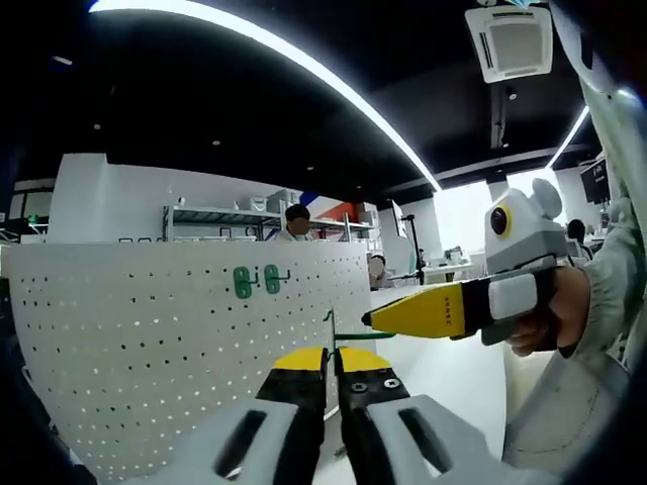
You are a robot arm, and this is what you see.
1. I wonder if the spot at pixel [282, 80] is further away from the camera than the spot at pixel [167, 329].
yes
2. Need to know the nearer one: the spot at pixel [222, 217] or the spot at pixel [443, 268].
the spot at pixel [222, 217]
3. How far are the spot at pixel [448, 341] and the spot at pixel [282, 80] from each other?
236.4 cm
4. Tell me the distance from the viewpoint to the spot at pixel [448, 341].
60.6 cm
5. Distance from the spot at pixel [167, 329] to the spot at pixel [273, 255]?
19.2 cm
6. Assess if the spot at pixel [458, 327] is at a larger distance from the camera than the spot at pixel [273, 255].
no
